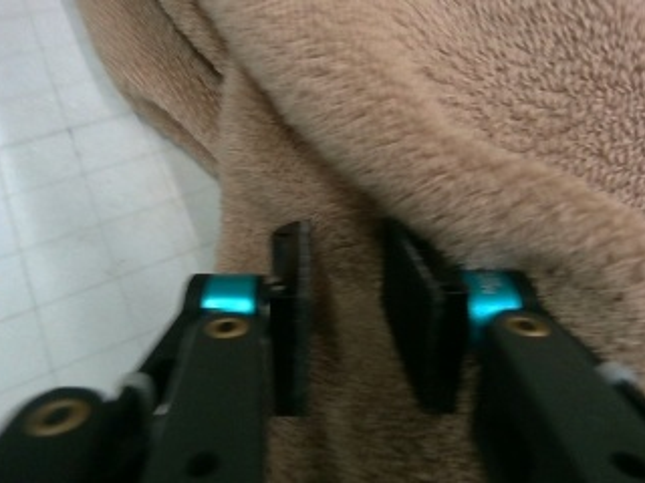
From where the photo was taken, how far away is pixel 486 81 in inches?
4.11

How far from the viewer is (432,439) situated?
0.089m

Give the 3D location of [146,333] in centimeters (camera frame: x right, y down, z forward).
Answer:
(-5.1, 2.6, 12.4)

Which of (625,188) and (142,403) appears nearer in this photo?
(142,403)

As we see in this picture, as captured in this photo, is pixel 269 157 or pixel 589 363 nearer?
pixel 589 363

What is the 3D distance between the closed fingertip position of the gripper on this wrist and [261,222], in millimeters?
23

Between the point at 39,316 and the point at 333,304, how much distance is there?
8.5 cm

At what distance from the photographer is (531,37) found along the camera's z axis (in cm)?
10.4

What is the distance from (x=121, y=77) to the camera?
148 mm

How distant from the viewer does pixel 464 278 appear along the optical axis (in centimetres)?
8.4

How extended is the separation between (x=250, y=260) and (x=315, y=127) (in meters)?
0.039

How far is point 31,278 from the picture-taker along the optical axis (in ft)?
0.406

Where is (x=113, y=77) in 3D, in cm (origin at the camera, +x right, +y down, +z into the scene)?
(-7.5, -5.9, 15.3)

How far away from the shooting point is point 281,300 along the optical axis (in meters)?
0.078

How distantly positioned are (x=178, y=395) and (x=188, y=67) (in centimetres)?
12.5

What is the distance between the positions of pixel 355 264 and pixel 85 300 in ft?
0.263

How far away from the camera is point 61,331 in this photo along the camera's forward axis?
0.392ft

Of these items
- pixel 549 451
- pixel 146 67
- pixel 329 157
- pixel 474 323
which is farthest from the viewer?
pixel 146 67

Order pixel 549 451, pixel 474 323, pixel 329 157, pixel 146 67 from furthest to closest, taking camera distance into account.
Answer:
pixel 146 67 → pixel 329 157 → pixel 474 323 → pixel 549 451

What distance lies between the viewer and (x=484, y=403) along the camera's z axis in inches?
2.79

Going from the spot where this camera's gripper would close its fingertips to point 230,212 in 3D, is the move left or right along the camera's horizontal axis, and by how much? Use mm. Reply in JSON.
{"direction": "left", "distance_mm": 28}

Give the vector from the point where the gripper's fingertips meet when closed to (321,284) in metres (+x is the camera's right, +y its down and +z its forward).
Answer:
(-0.004, 0.004, -0.008)

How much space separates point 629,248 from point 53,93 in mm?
175

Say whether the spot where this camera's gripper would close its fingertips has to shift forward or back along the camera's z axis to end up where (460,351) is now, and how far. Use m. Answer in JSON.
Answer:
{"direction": "back", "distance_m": 0.033}

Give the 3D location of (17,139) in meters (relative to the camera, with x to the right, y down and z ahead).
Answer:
(-0.102, -0.034, 0.141)
